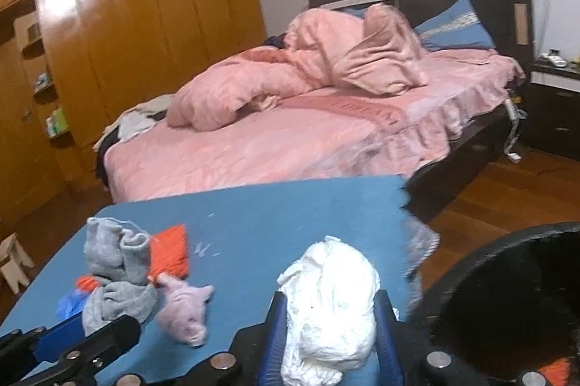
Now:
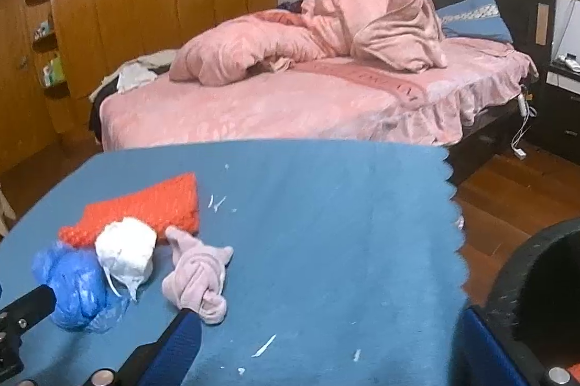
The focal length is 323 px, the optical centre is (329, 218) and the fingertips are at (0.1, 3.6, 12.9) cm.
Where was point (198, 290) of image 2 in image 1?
[182, 321]
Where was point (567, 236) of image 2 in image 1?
[506, 250]
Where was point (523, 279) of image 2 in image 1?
[448, 296]
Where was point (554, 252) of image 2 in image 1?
[491, 267]
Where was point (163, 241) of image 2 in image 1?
[158, 285]
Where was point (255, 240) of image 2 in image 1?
[235, 278]
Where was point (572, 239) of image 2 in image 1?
[513, 252]
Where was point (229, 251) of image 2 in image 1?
[210, 289]
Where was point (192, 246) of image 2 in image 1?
[178, 288]
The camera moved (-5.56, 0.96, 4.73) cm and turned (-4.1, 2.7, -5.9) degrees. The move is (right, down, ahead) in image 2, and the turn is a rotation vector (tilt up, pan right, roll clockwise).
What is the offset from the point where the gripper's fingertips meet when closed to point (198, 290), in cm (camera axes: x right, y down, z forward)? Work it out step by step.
Same point in image 1: (182, 321)
Lens distortion: too large to triangulate
Depth: about 19.1 cm
Right of the camera: about -8.4 cm
Down from the camera: about 4.6 cm
From the fingertips = (right, down, depth) - fingertips = (-8.4, 4.6, 19.1) - (0.1, 3.6, 12.9) = (-8.5, 1.0, 6.2) cm
Is that point where the fingertips would close? no
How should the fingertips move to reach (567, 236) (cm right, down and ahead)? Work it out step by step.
Same point in image 1: (506, 250)
Lens distortion: too large to triangulate
Depth: about 21.5 cm
Right of the camera: about 19.8 cm
Down from the camera: about 1.5 cm
From the fingertips = (right, down, depth) - fingertips = (19.8, 1.5, 21.5) - (0.1, 3.6, 12.9) = (19.7, -2.1, 8.6) cm
Is that point where the fingertips would close? no
